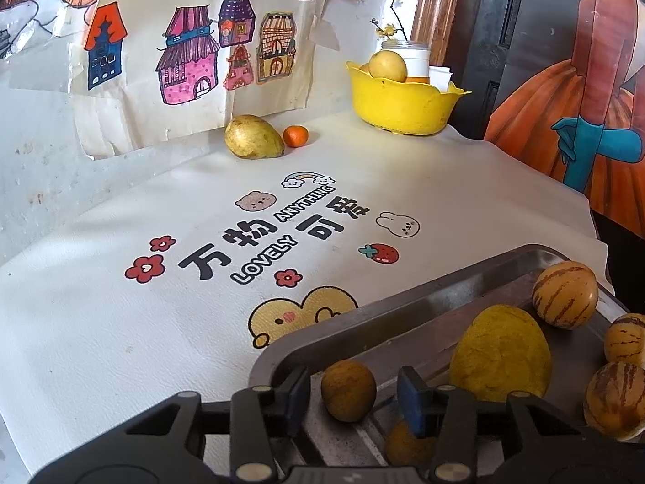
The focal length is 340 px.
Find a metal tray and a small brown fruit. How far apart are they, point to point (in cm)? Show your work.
Metal tray: pixel (417, 326), depth: about 21.0 cm
Small brown fruit: pixel (349, 382), depth: about 15.0 cm
Gap in the image plane: about 4.6 cm
Depth gap = 21.0 - 15.0 = 6.0 cm
Straight-line distance = sqrt(gap in the image plane^2 + depth gap^2) = sqrt(4.6^2 + 6.0^2) = 7.6 cm
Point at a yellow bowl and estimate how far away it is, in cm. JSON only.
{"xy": [399, 107], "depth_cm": 45.8}
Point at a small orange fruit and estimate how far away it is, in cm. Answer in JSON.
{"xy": [295, 136], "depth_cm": 39.7}
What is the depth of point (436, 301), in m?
0.217
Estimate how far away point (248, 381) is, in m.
0.150
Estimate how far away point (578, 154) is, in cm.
66.1
